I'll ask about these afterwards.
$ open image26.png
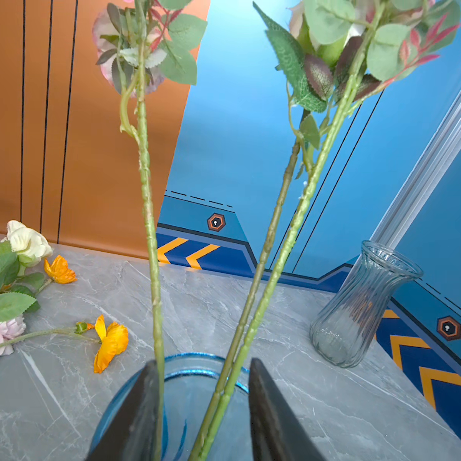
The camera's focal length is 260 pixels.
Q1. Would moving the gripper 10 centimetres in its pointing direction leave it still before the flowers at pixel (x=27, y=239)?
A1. Yes.

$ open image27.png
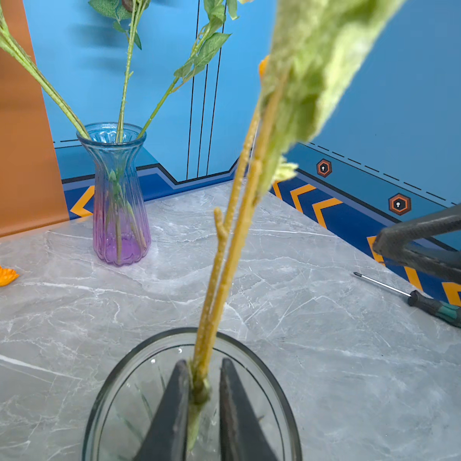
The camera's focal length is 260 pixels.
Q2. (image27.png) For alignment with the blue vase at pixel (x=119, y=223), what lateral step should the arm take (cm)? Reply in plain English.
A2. For the blue vase at pixel (x=119, y=223): 13.9 centimetres to the left.

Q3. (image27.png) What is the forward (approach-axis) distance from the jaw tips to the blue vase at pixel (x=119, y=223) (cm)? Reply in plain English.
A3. Something like 33.8 centimetres.

